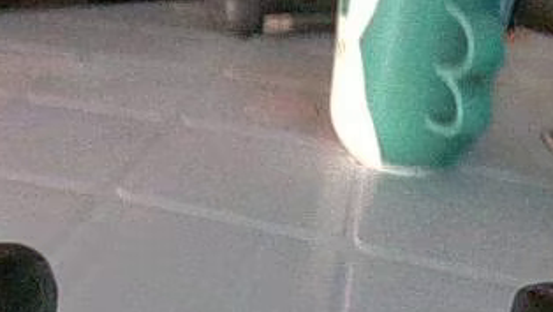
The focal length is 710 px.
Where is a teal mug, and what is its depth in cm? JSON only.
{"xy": [421, 16], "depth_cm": 30.3}
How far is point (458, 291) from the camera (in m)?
0.250
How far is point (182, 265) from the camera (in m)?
0.259
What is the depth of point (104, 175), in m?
0.331
